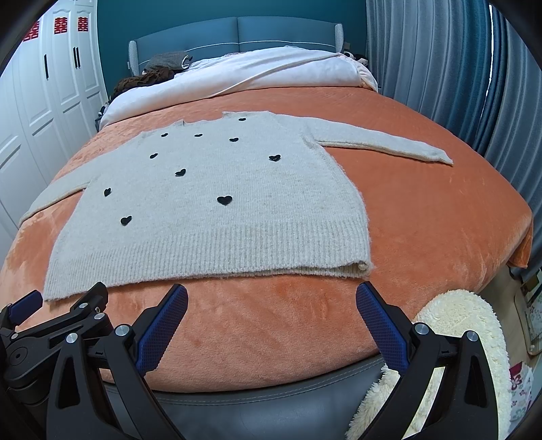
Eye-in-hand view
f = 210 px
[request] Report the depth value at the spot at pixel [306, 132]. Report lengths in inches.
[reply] 17.2 inches
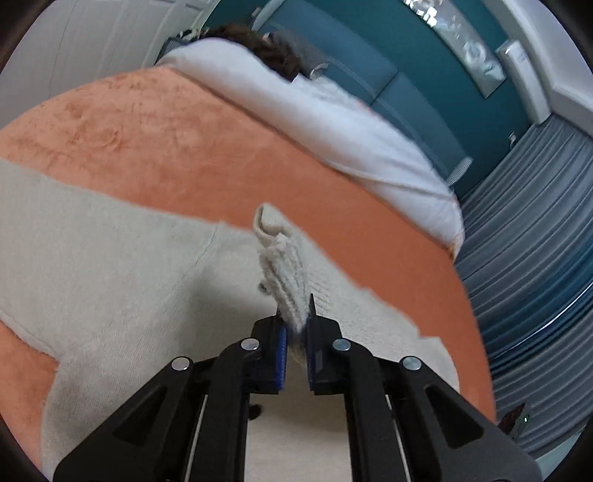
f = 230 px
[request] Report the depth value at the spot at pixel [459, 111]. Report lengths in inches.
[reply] 51.4 inches
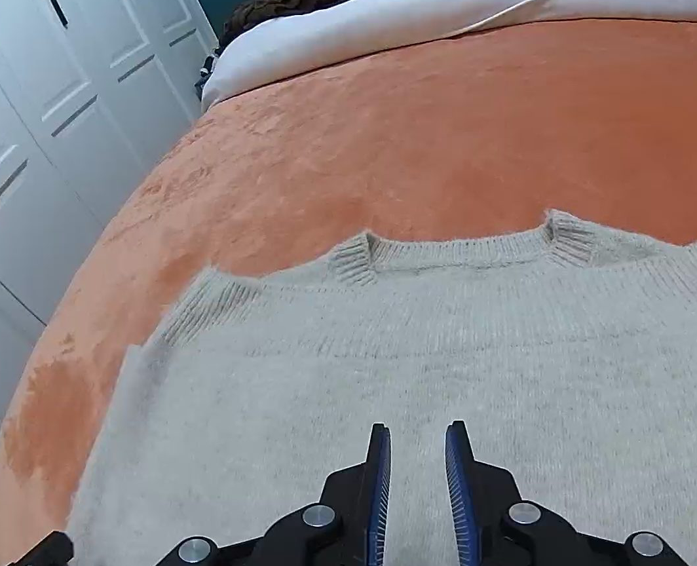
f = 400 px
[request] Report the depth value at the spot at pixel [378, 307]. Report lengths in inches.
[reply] 10.1 inches
